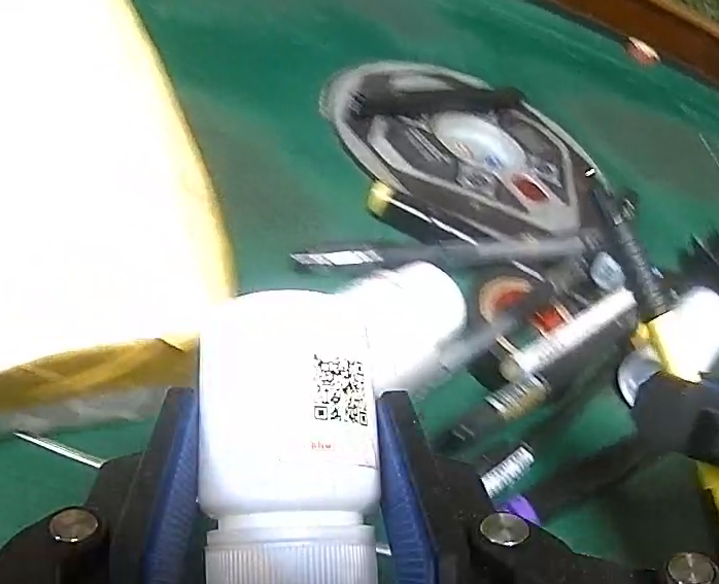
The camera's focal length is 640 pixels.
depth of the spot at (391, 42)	0.455 meters.
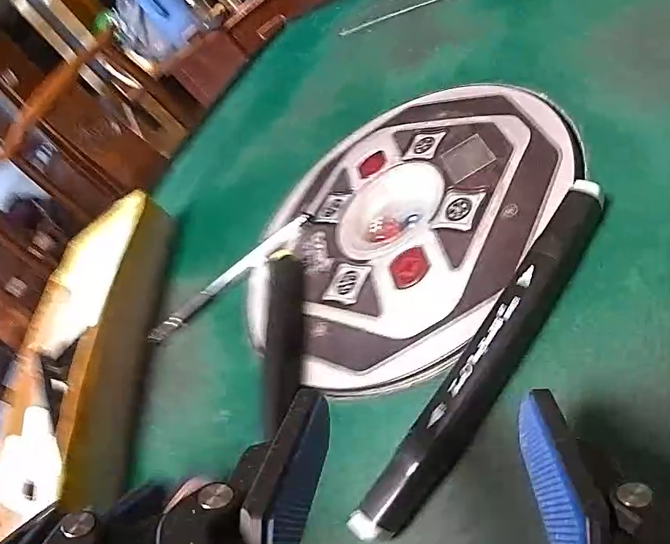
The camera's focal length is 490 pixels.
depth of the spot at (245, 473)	0.087 meters.
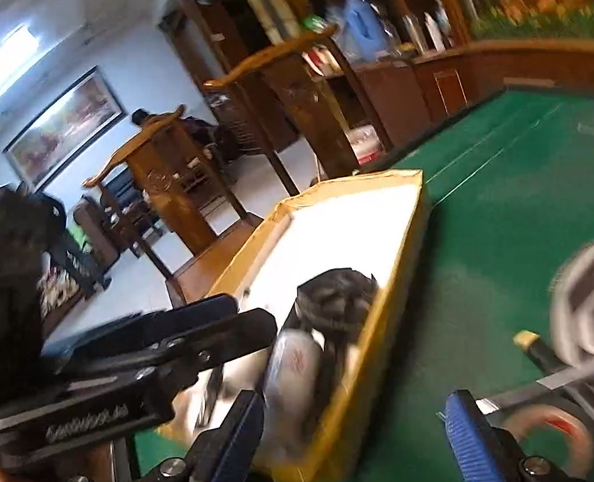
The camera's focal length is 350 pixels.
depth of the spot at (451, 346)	0.219 meters.
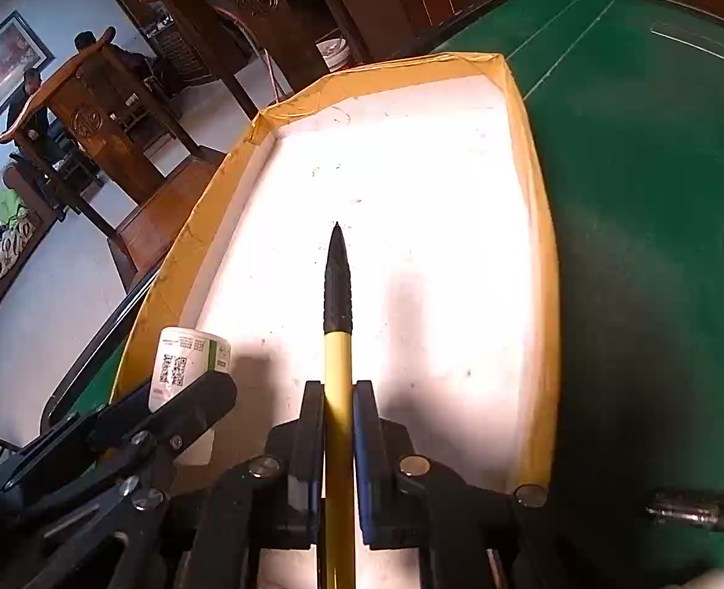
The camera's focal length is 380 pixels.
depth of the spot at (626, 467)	0.105 meters.
